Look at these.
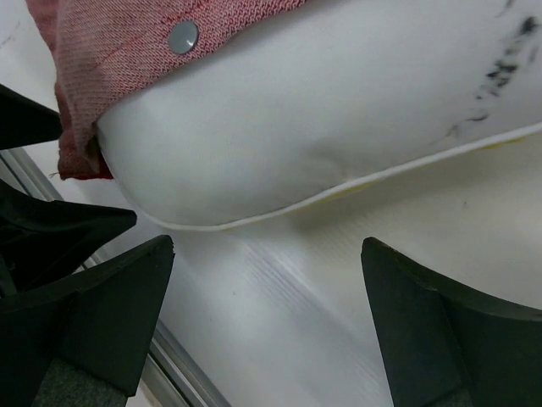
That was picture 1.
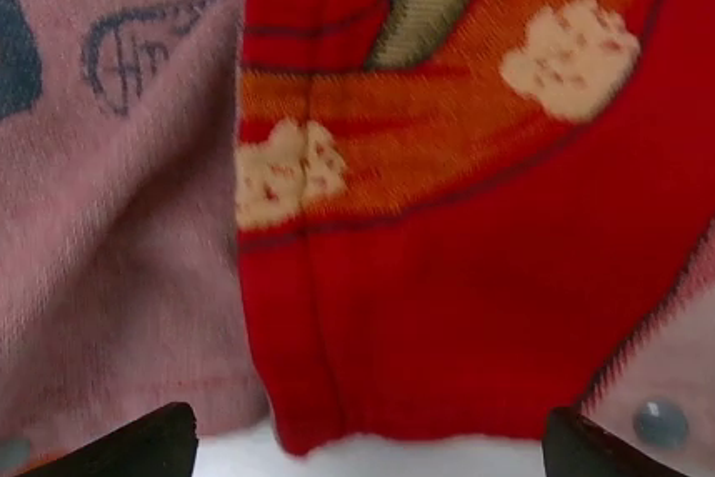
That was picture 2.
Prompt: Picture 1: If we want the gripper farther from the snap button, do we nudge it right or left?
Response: Right.

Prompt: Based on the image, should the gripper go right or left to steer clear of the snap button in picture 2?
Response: Left.

